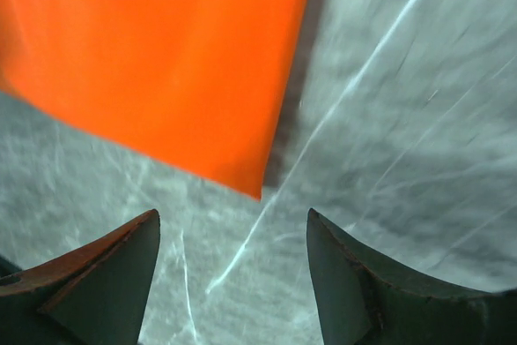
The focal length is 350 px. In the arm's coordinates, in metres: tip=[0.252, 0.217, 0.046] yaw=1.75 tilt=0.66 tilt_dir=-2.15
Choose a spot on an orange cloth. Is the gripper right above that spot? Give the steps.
Orange cloth: at (161, 60)
Going straight down, the gripper lands at: (263, 190)
Error right in the image ≈ -0.050 m
Error up in the image ≈ 0.060 m
Image right, in the arm's axes = (cos(yaw), sin(yaw)) = (cos(1.75), sin(1.75)) = (-0.178, 0.984)
Image up, in the arm's axes = (-sin(yaw), cos(yaw)) = (-0.984, -0.178)
Move = error right · image right + error up · image up = -0.050 · (-0.178, 0.984) + 0.060 · (-0.984, -0.178) = (-0.050, -0.060) m
Target = tip + move = (0.252, 0.217) + (-0.050, -0.060) = (0.202, 0.157) m
Distance to move = √((-0.050)² + (-0.060)²) = 0.078 m
Lined up (within 0.02 m)? 0.078 ≥ 0.02, so no
